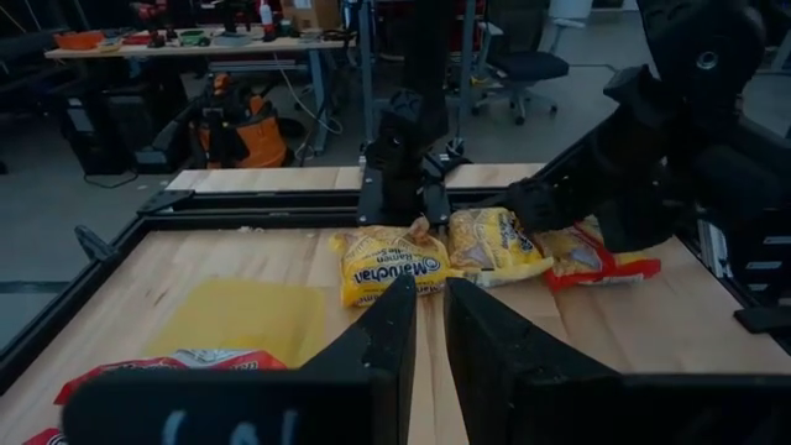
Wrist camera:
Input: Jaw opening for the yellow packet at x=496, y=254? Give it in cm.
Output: 9.0
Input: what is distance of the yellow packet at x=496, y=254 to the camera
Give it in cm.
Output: 42.2
